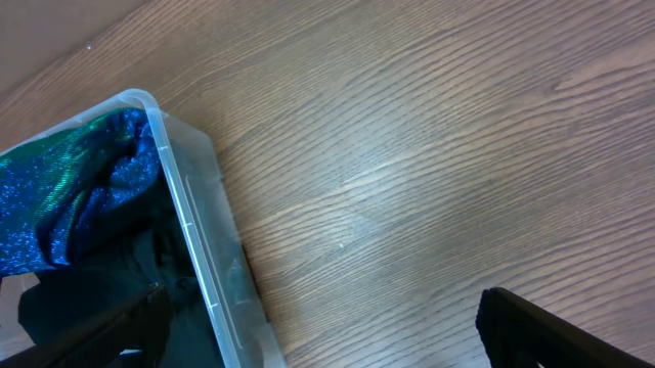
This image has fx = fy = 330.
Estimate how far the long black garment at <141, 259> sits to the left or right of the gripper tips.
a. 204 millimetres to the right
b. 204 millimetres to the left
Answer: b
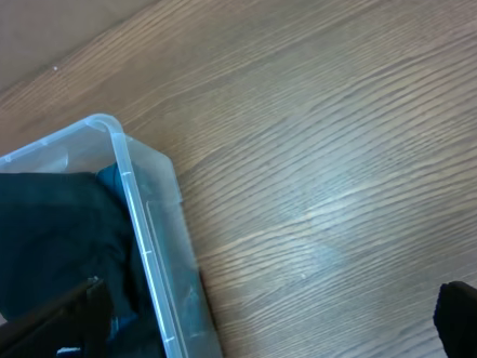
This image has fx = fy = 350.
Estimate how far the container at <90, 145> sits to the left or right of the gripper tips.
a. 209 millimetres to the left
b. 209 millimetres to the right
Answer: a
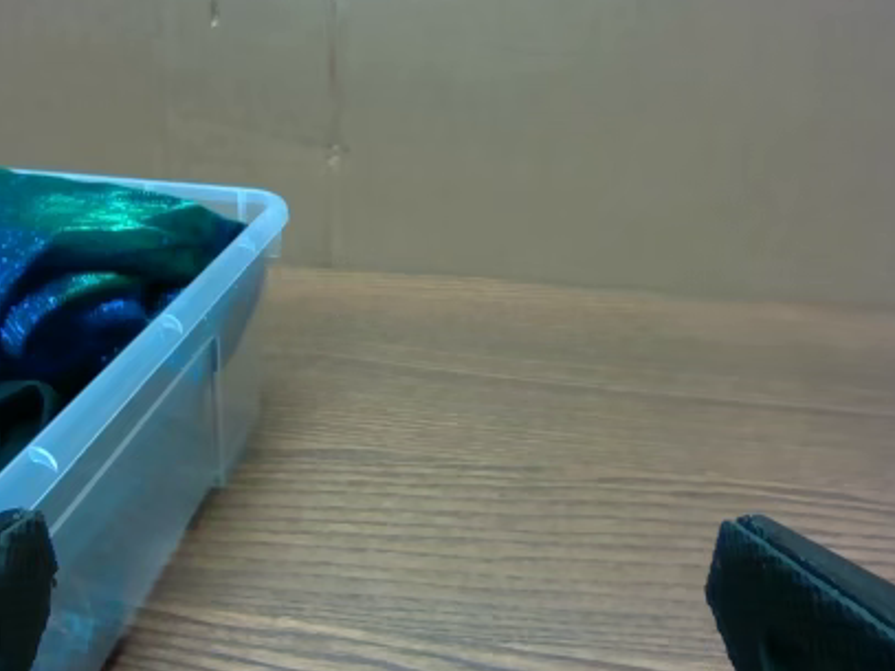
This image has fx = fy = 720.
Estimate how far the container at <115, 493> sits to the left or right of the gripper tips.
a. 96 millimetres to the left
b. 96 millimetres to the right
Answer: a
